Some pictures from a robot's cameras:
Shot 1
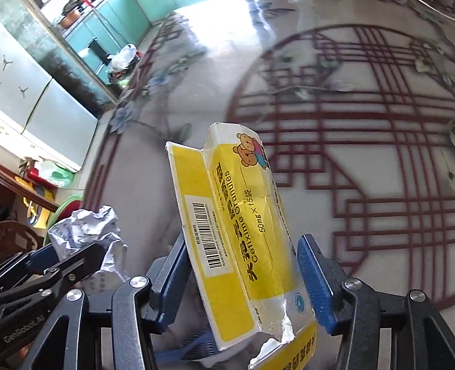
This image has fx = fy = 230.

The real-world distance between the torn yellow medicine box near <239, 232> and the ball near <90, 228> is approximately 12.7 cm.
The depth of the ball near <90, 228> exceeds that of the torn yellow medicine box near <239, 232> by 5.6 cm.
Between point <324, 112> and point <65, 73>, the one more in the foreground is point <324, 112>.
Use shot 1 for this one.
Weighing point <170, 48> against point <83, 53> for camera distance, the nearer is point <170, 48>.
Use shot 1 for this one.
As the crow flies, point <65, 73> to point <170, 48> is 160.7 cm.
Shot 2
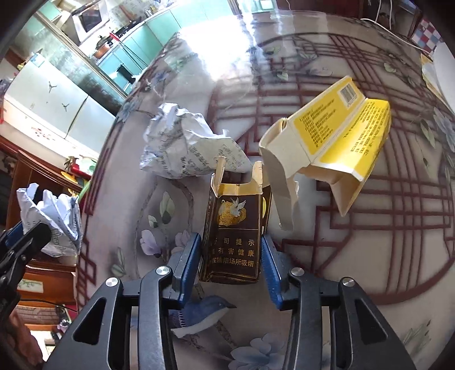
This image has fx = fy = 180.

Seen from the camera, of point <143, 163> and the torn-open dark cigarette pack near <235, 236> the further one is point <143, 163>.
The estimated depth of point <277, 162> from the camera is 8.2 cm.
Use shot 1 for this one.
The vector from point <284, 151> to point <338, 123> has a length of 7.0 cm.
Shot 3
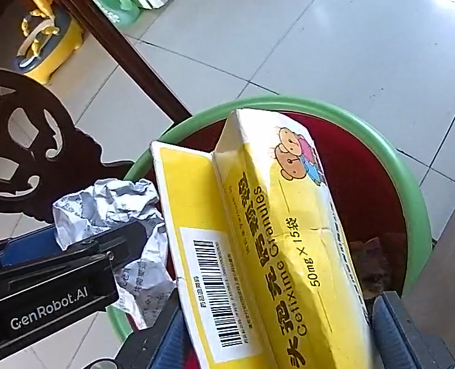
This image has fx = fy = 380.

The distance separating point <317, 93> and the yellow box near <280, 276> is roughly 99.5 cm.
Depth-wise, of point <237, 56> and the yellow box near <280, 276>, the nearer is the yellow box near <280, 276>.
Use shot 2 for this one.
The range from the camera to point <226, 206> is 12.3 cm.
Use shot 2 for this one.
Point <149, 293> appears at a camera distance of 6.1 cm.
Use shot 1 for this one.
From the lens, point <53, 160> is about 136.1 cm away.
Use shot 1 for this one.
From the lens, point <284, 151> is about 23.5 cm away.
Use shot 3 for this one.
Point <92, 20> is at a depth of 36.5 cm.
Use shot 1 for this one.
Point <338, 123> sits 22.7 cm from the camera.
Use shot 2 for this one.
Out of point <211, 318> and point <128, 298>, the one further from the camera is point <211, 318>.
